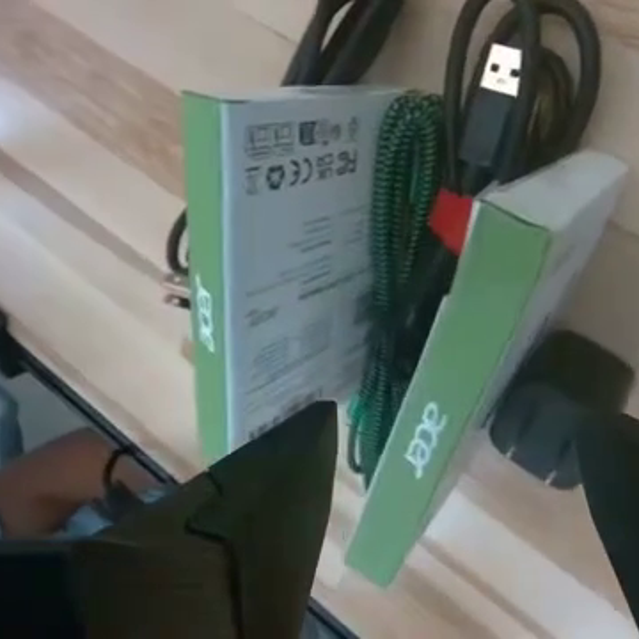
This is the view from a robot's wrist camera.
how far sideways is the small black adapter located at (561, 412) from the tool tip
Right: 3.5 cm.
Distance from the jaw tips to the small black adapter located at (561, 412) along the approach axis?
4.9 cm.
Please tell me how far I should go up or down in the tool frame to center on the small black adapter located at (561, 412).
Down: 2.6 cm.
